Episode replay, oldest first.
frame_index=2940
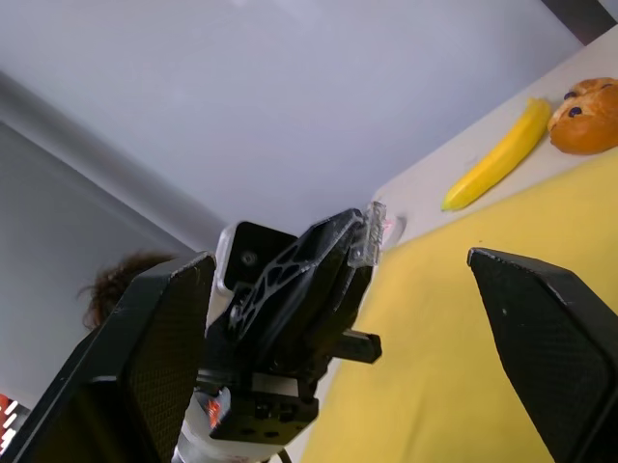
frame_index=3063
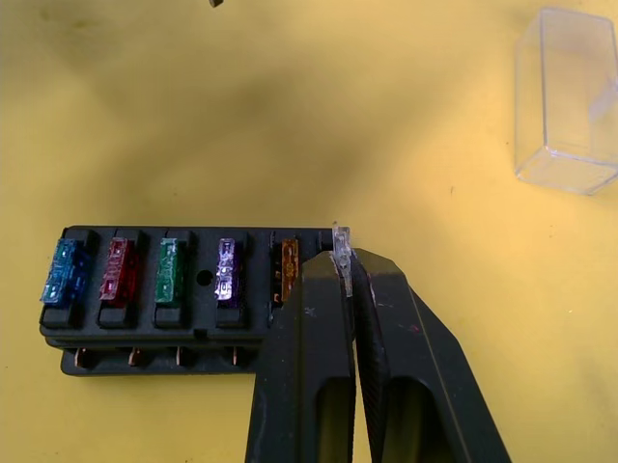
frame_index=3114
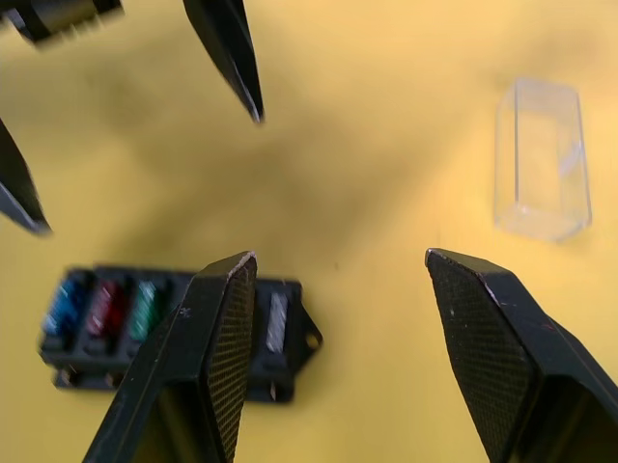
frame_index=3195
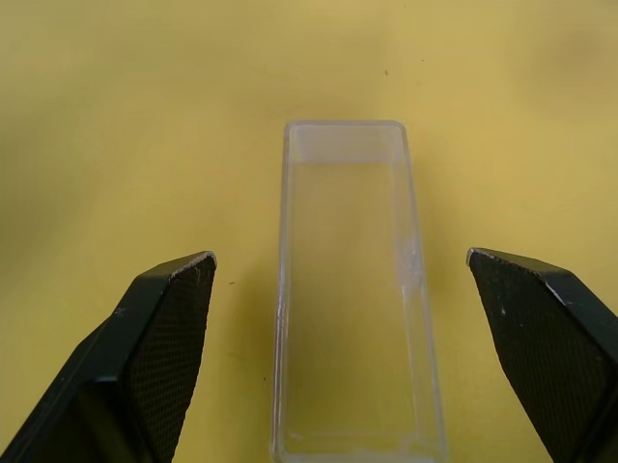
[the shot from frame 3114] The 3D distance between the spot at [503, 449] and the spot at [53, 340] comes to 0.14 m.
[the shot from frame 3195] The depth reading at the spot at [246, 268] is 0.11 m.
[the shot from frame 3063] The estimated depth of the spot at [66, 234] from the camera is 0.12 m.
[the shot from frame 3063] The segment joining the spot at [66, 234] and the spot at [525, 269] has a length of 0.16 m.
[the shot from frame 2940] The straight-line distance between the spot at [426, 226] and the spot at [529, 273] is 0.53 m.
